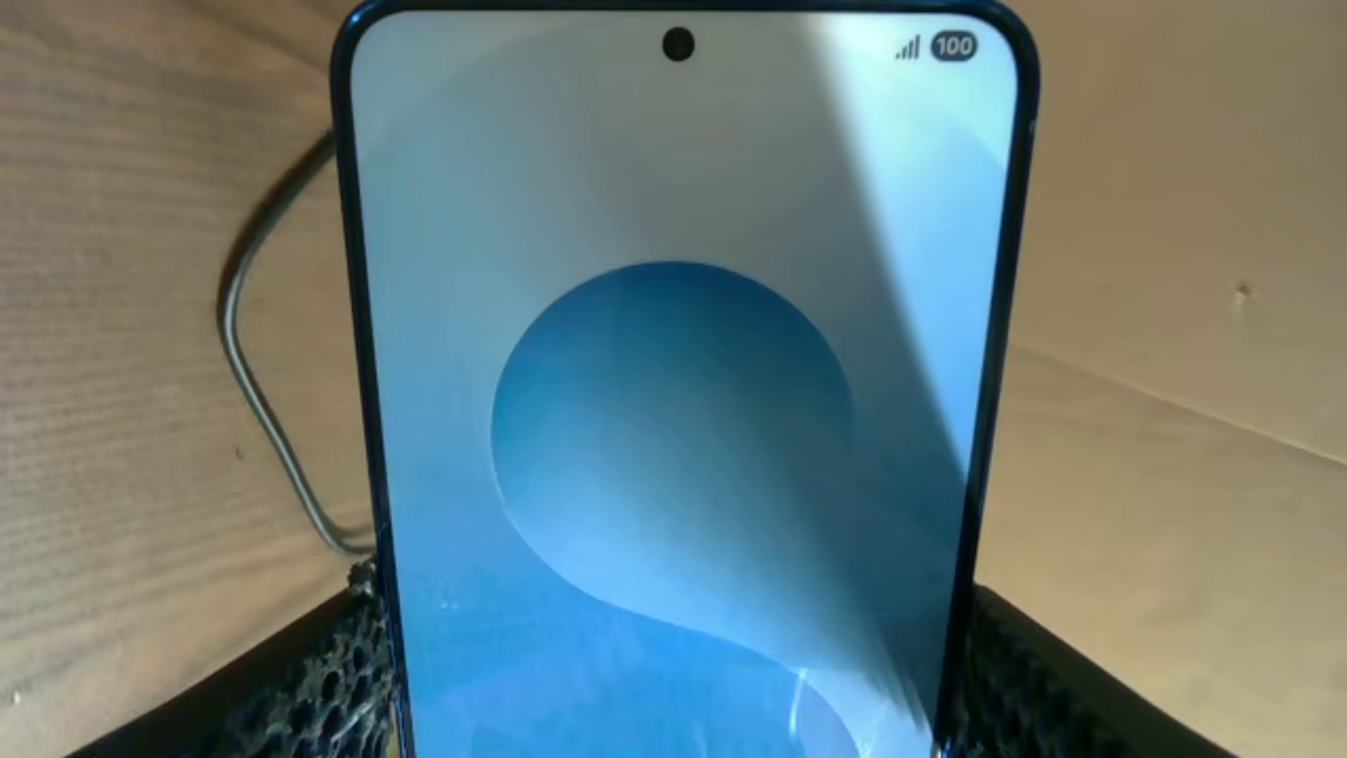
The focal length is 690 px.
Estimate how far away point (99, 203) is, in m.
0.17
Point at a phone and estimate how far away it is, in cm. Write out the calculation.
Pixel: (685, 192)
Opposite edges: (360, 379), (998, 379)
Apparent size = 998 − 360 = 638 px
Actual size ≈ 7.6 cm
Distance = focal length × actual size / apparent size = 690 × 7.6 / 638 = 8.2 cm
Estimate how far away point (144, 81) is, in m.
0.17
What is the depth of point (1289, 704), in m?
0.62
